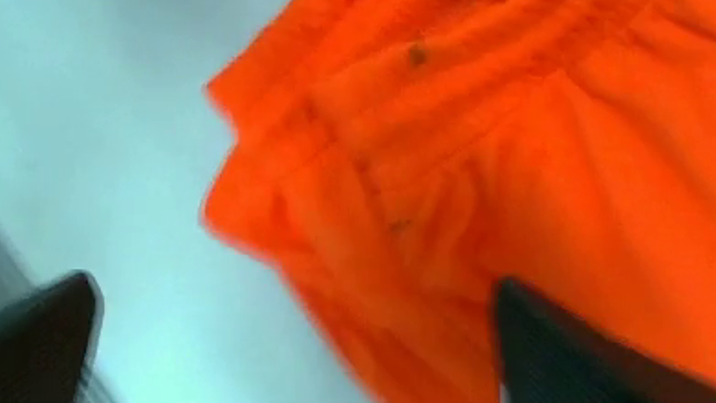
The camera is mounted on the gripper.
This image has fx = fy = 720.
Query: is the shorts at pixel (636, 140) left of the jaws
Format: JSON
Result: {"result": false}
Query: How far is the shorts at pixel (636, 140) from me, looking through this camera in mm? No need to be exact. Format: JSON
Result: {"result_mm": 228}
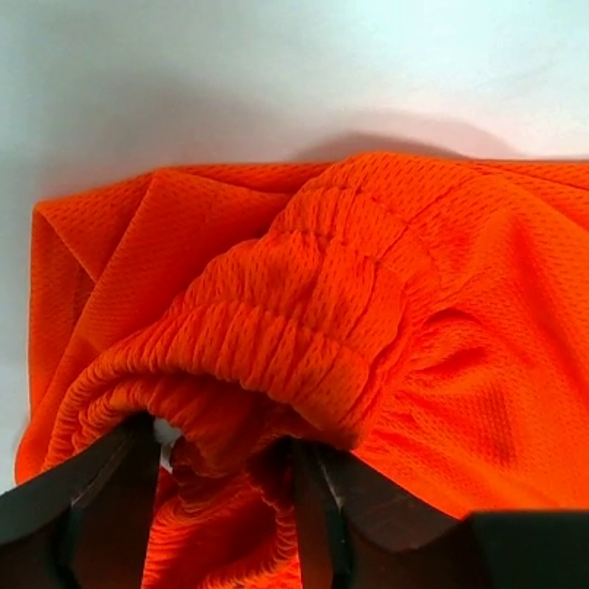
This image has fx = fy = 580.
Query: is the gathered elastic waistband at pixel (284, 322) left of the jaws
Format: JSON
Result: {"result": false}
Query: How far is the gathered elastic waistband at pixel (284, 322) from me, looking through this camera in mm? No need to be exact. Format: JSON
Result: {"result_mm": 124}
